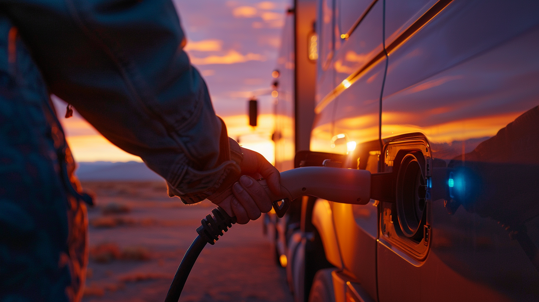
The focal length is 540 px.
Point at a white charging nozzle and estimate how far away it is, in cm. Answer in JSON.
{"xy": [327, 184], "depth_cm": 84.9}
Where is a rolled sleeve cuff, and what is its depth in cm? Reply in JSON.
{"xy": [207, 178], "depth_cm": 76.6}
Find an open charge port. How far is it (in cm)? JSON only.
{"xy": [412, 195], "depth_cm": 78.8}
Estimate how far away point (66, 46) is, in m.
0.593
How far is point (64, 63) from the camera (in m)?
0.606
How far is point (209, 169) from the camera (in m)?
0.758
